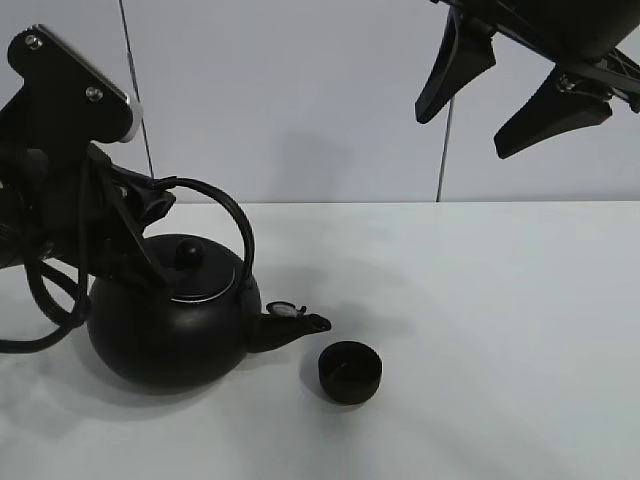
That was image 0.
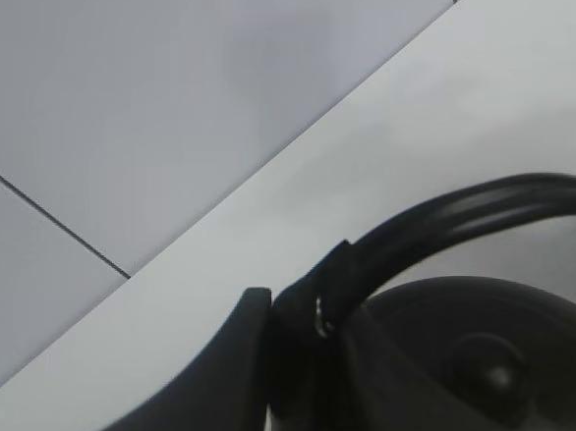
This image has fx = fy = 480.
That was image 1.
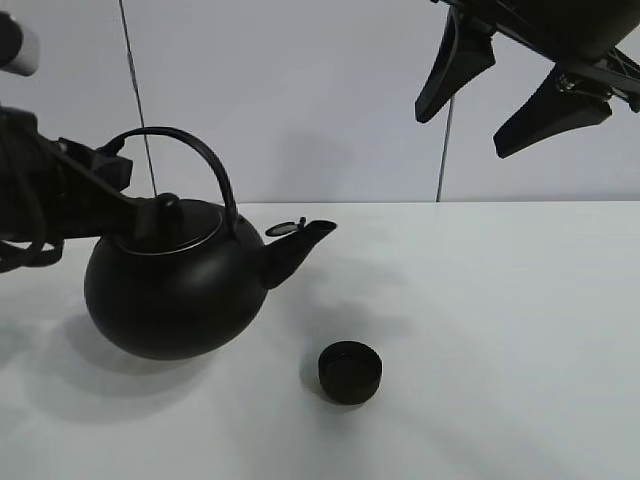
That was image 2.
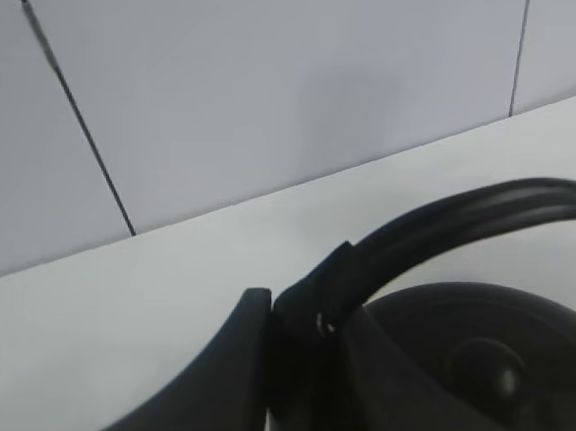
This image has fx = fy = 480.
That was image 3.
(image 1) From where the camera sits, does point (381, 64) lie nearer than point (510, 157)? No.
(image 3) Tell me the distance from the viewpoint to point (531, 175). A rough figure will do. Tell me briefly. Around 17 in.
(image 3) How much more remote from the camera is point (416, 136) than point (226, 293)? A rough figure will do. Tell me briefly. 4 in.
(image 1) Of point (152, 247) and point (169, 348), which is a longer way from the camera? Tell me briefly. Point (152, 247) is further away.
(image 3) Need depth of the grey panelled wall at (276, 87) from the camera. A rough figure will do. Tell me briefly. Roughly 16 in.
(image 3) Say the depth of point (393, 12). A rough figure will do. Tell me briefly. Depth: 16 in.
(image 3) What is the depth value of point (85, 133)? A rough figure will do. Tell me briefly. 15 in, roughly.
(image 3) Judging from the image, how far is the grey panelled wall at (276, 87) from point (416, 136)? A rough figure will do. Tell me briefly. Close to 7 in.
